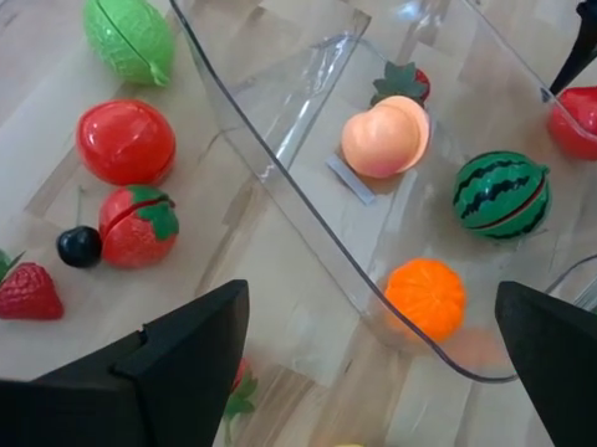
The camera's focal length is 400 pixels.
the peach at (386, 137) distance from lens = 10.2 in
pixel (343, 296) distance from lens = 10.5 in
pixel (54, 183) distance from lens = 10.6 in
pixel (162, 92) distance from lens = 11.7 in
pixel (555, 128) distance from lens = 12.6 in
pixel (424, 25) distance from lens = 13.5 in
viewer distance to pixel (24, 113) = 11.1 in
